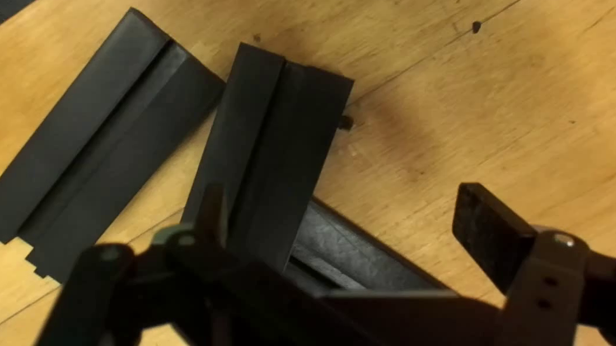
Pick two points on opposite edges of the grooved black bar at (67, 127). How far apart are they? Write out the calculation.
Real size ≈ 2.4 cm
Edges: (49, 114), (86, 142)
Size in pixels = sqrt((86 - 49)^2 + (142 - 114)^2) = 46 px
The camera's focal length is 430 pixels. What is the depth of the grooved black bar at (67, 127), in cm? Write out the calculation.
Distance = focal length * real size / size in pixels = 430 * 2.4 / 46 = 22.4 cm
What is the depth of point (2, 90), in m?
0.24
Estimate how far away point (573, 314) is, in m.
0.08
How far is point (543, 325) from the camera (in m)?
0.08
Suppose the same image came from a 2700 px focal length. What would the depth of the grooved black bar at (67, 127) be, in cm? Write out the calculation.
Distance = focal length * real size / size in pixels = 2700 * 2.4 / 46 = 140.9 cm
